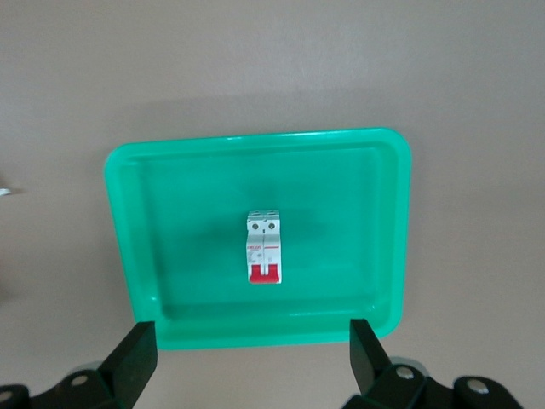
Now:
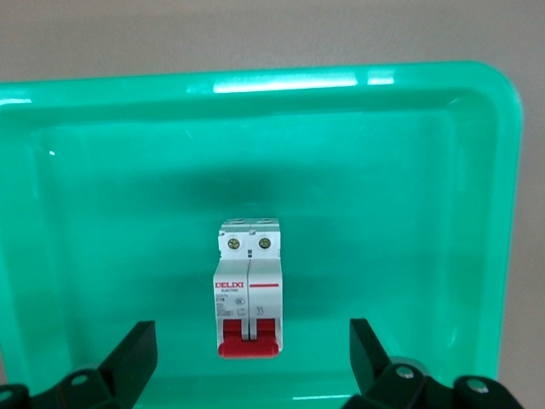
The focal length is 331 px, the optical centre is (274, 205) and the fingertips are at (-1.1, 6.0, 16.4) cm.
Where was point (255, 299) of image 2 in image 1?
[267, 254]
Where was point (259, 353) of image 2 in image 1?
[269, 280]
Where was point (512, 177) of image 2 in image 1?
[406, 188]
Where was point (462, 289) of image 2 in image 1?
[385, 248]
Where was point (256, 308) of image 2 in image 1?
[268, 258]
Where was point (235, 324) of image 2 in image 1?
[257, 266]
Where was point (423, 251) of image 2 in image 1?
[364, 227]
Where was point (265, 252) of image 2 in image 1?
[272, 230]
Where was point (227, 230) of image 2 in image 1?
[251, 219]
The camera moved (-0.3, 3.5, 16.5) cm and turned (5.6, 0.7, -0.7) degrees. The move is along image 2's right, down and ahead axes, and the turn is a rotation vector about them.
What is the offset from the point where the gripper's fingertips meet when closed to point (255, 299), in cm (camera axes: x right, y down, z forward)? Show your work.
Same point in image 1: (267, 254)
Lens distortion: small, but the parallax is too slight for a reliable depth
Depth ≈ 17.2 cm
Right of the camera = (x − centre x) × depth ÷ focal length = (255 − 274) × 17.2 ÷ 331 = -1.0 cm
Down from the camera = (y − centre y) × depth ÷ focal length = (299 − 205) × 17.2 ÷ 331 = 4.9 cm
From the fingertips = (right, down, depth) − fingertips = (-1.0, 4.9, 17.2) − (-1.1, 6.0, 16.4) = (0.1, -1.1, 0.8) cm
Between the fingers? maybe
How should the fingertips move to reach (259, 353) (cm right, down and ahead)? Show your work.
Same point in image 1: (269, 280)
Lens distortion: small
Corrected for the turn = (269, 280) rotated by (-5.6, -0.7, 0.7) degrees = (264, 315)
Shift in y = 315 − 353 = -38 px
Pixels from centre = 315 − 205 = 110 px
Depth = (focal length × move down − pixels from centre × move ahead) ÷ shift = (331 × 3.5 − 110 × 16.5) ÷ (-38) = (1158.5 − 1815) ÷ (-38) = -656.5 ÷ (-38) = 17.3 cm
Right of the camera = (x − centre x) × depth ÷ focal length = (259 − 274) × 17.3 ÷ 331 = -0.8 cm
Down from the camera = (y − centre y) × depth ÷ focal length = (353 − 205) × 17.3 ÷ 331 = 7.7 cm
From the fingertips = (right, down, depth) − fingertips = (-0.8, 7.7, 17.3) − (-1.1, 6.0, 16.4) = (0.3, 1.7, 0.9) cm
Between the fingers? no
